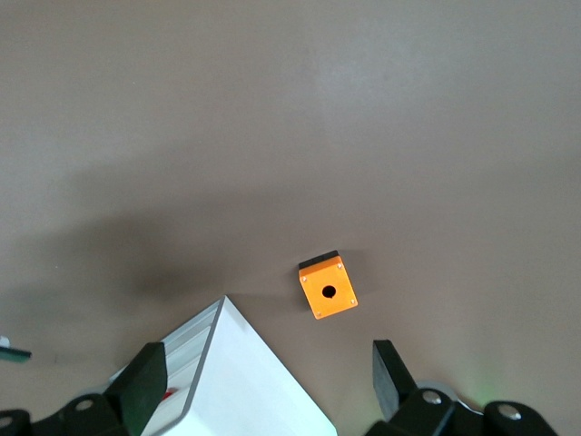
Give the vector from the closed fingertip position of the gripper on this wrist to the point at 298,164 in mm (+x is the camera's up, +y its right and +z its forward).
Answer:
(147, 20, 398)

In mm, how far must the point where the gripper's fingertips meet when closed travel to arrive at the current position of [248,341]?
437

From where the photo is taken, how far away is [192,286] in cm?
61.3

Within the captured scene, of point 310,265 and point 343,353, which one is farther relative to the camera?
point 343,353

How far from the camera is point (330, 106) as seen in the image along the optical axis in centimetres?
54.1

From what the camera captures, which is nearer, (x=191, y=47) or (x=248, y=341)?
(x=191, y=47)

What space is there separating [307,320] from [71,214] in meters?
0.441

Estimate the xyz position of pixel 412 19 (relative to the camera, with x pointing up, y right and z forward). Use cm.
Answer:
(29.3, 17.5, 51.0)

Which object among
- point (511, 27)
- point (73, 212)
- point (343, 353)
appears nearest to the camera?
point (511, 27)

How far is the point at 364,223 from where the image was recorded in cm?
58.6

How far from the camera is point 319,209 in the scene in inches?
22.82

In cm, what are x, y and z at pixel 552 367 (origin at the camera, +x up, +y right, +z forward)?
(-27.8, 48.8, 65.4)

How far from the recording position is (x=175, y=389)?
1.383 ft

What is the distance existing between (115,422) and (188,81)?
52.5cm

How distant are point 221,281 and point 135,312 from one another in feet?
0.559

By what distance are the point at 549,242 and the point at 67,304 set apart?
849mm

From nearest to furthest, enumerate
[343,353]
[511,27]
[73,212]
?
1. [511,27]
2. [73,212]
3. [343,353]

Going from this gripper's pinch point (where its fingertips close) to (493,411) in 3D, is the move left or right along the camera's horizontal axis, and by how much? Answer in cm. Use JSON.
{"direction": "right", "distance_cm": 6.6}

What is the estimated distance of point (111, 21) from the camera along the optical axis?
1.678ft

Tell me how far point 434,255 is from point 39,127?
2.216ft

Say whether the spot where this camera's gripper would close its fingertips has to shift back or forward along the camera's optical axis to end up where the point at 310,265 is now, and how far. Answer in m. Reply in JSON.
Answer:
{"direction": "forward", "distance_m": 0.418}

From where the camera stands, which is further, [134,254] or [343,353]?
[343,353]

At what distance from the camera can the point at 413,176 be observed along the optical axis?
566 mm

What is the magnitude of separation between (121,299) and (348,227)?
1.372ft

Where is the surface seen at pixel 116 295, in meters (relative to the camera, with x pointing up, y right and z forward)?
(-0.135, -0.311, 0.618)

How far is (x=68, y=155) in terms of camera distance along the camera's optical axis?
1.832 feet

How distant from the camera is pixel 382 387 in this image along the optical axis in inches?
5.24
